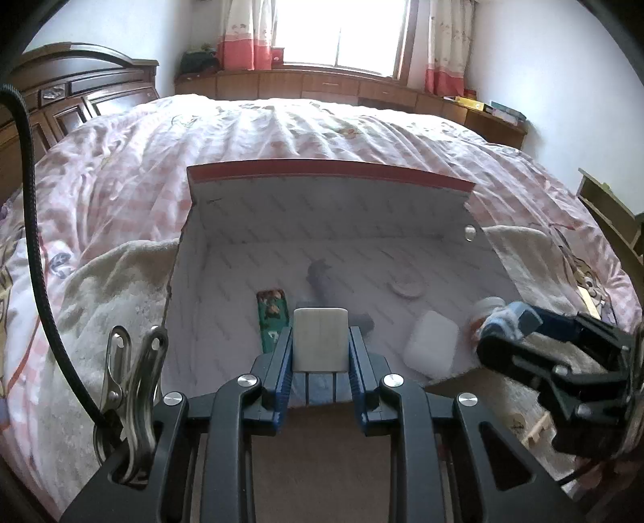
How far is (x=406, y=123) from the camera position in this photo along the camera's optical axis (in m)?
0.98

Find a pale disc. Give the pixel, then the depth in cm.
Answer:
(406, 286), 22.8 cm

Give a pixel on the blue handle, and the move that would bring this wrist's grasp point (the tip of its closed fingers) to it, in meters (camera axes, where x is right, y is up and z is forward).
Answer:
(509, 318), offset (0.102, 0.009, -0.025)

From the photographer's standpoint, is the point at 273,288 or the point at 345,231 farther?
the point at 345,231

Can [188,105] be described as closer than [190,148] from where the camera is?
No

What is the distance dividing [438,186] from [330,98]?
2.20m

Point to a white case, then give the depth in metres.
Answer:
(430,349), 0.170 metres

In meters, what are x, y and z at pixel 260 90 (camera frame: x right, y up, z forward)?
(-0.542, 1.579, 1.701)

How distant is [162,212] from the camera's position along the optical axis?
26.0 centimetres

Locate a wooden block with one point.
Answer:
(535, 428)

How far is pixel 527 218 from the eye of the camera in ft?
1.13

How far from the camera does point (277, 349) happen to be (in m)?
0.10

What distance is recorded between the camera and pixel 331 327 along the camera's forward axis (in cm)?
10.8

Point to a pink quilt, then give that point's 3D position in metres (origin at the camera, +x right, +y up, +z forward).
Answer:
(281, 132), at (-0.072, 0.242, 0.382)

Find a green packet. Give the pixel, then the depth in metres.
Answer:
[273, 318], 0.182 metres

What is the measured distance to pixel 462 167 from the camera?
0.42 metres

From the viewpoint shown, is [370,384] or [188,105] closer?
[370,384]

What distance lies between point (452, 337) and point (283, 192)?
0.19m

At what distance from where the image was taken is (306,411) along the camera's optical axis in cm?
15.3

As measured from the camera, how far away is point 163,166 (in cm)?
31.2

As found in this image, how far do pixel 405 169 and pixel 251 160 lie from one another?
0.13 meters

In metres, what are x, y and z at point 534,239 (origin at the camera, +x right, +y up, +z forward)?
(0.366, 0.053, 0.308)

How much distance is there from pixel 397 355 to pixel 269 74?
7.665ft
